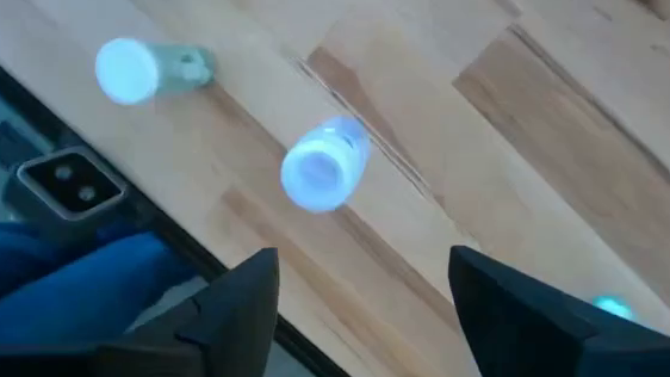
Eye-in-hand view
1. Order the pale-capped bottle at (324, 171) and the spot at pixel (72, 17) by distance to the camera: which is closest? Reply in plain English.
Between the pale-capped bottle at (324, 171) and the spot at pixel (72, 17), the lens is nearest to the pale-capped bottle at (324, 171).
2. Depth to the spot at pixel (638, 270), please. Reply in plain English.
Looking through the camera, the spot at pixel (638, 270) is about 21.0 cm away.
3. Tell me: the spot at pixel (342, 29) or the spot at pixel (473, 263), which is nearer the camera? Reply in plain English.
Checking the spot at pixel (342, 29) against the spot at pixel (473, 263), the one with less depth is the spot at pixel (473, 263).
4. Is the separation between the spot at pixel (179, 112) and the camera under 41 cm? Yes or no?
Yes.
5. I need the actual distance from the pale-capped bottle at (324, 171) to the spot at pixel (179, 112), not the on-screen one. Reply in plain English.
Taking depth into account, the pale-capped bottle at (324, 171) and the spot at pixel (179, 112) are 12.3 cm apart.
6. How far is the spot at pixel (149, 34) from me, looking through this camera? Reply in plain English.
The spot at pixel (149, 34) is at a depth of 22.0 cm.
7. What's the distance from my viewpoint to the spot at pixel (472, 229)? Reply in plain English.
Looking through the camera, the spot at pixel (472, 229) is about 22.0 cm away.
